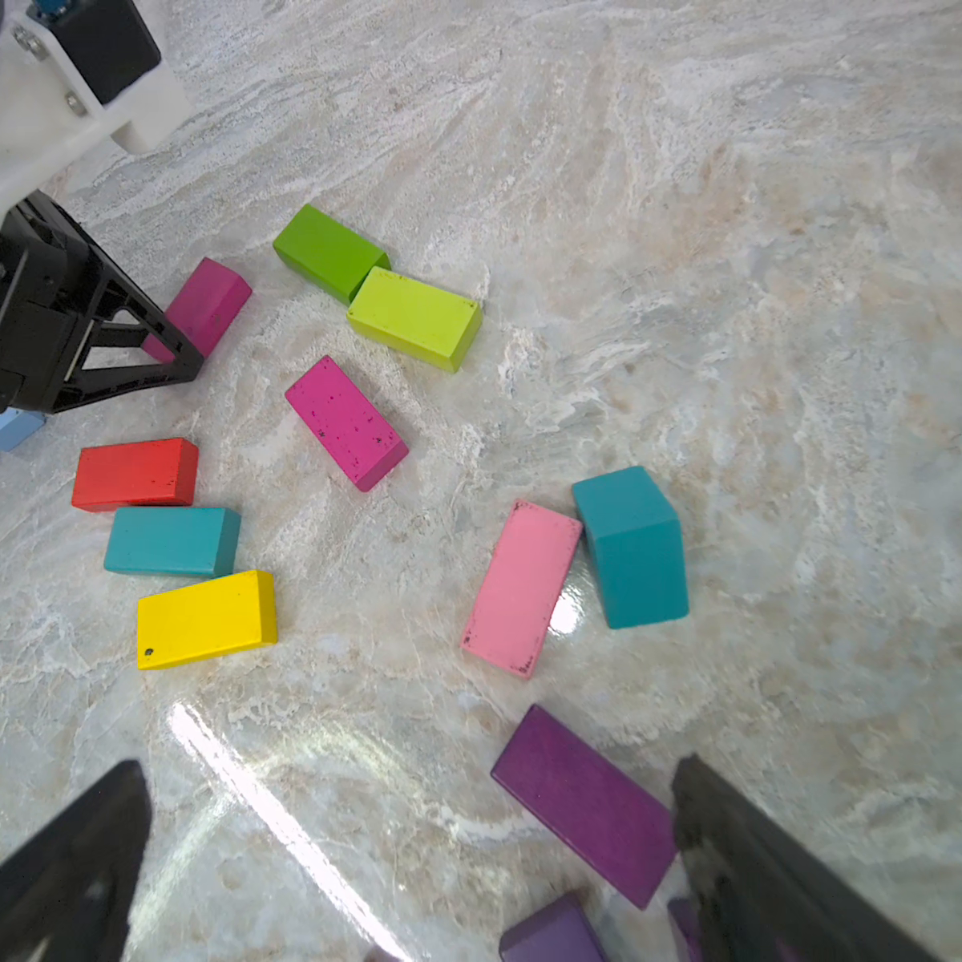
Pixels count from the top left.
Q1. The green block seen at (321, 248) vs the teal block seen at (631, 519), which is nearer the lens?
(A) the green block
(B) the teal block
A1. (B)

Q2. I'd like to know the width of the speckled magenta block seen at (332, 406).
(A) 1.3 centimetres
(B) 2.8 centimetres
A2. (B)

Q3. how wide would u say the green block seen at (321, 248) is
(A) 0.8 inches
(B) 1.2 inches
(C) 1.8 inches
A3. (B)

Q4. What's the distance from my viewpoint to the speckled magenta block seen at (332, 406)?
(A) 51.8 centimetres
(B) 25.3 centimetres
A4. (B)

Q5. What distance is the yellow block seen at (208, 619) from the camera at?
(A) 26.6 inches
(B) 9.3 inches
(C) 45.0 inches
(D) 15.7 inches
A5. (B)

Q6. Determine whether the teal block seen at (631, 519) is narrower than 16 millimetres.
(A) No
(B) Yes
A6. (A)

